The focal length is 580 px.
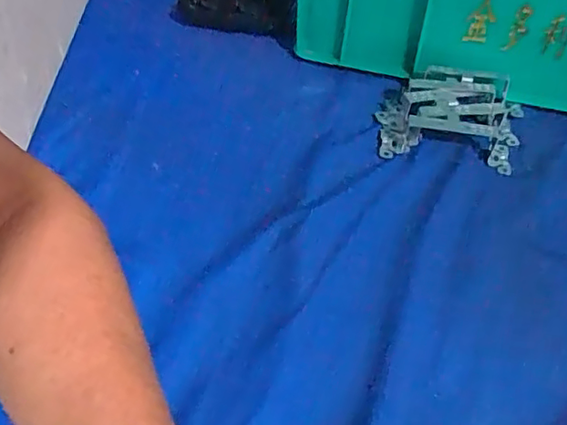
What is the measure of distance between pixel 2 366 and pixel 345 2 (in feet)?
1.290

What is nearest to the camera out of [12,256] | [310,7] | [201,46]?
[12,256]

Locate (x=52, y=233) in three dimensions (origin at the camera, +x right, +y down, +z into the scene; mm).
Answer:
(-124, 11, 310)

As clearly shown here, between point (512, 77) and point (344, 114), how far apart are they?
0.493 feet

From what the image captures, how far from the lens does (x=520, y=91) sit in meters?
0.514

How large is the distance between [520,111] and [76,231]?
1.288ft

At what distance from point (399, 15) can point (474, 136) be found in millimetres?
129

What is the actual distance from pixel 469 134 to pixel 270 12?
0.241 meters

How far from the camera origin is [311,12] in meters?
0.529

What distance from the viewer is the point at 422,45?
1.719ft

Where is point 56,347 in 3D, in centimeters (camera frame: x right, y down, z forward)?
(-10.8, 6.4, 27.5)

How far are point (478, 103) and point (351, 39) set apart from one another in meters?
0.133

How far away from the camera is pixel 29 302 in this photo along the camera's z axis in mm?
287

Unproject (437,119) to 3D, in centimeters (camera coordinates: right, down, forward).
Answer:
(12.3, -7.5, 46.3)

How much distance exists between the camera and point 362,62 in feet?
1.791

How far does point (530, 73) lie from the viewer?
501 millimetres

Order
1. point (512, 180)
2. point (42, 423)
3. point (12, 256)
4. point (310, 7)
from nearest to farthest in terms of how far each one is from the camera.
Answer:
1. point (42, 423)
2. point (12, 256)
3. point (512, 180)
4. point (310, 7)

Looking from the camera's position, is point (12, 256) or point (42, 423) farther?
point (12, 256)

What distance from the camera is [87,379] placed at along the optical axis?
0.874ft

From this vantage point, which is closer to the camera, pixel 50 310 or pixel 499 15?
pixel 50 310

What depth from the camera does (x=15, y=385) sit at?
0.281 meters

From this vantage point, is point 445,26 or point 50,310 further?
point 445,26

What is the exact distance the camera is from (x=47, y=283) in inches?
11.52
